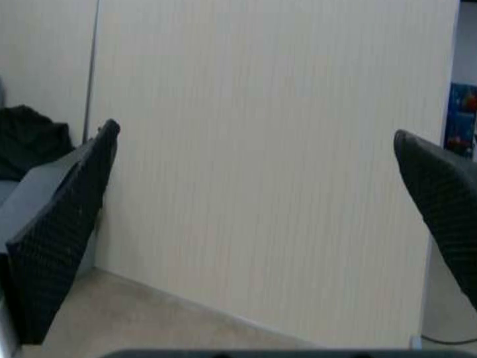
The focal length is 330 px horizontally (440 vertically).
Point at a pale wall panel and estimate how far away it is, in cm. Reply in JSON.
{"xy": [270, 104], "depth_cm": 115.1}
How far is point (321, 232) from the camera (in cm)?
111.5
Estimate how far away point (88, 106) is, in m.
1.331
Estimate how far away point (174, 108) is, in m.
1.240
